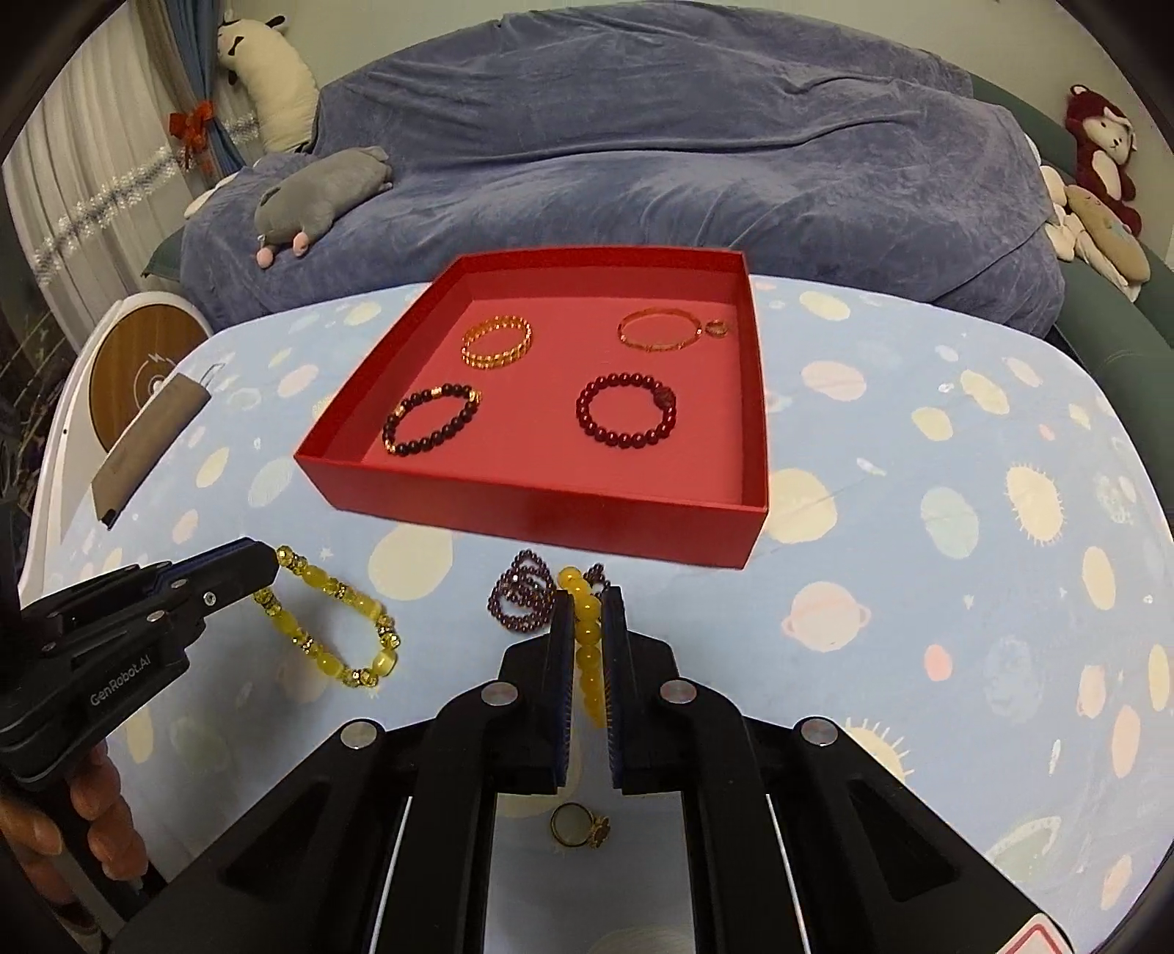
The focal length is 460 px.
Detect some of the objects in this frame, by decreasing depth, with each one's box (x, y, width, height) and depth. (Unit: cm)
gray plush toy: [255, 147, 138, 122]; 76.3 cm
black bead bracelet: [382, 383, 99, 73]; 28.9 cm
dark red bead bracelet: [577, 373, 100, 75]; 26.7 cm
red box: [296, 247, 472, 321]; 25.6 cm
black bead bracelet: [487, 550, 121, 83]; 21.0 cm
gold ring: [550, 801, 60, 47]; 14.2 cm

